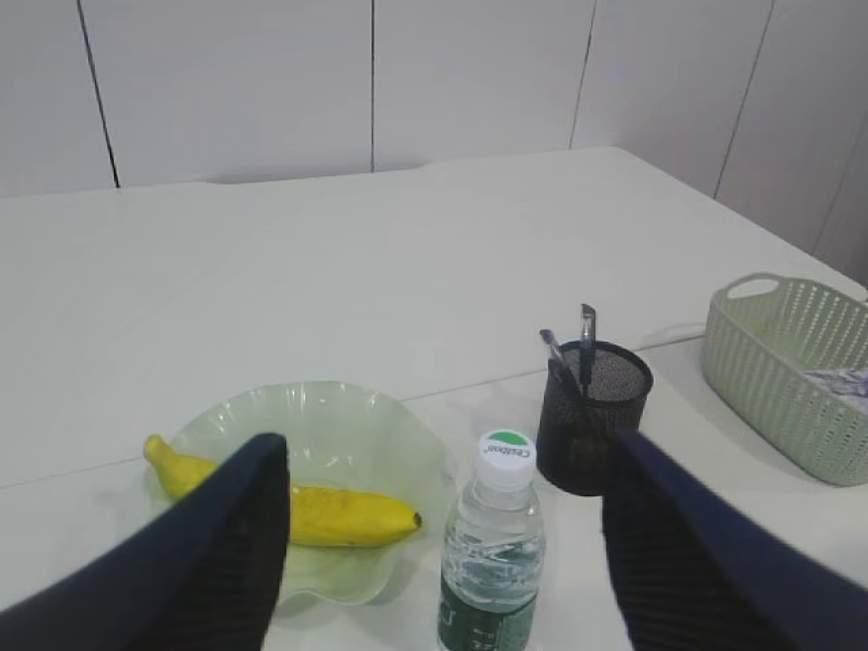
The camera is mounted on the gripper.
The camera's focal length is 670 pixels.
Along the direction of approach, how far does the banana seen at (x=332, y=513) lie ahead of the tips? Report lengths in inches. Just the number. 11.6
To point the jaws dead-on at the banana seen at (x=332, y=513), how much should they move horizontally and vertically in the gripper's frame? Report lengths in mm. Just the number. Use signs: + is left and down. (78, 242)
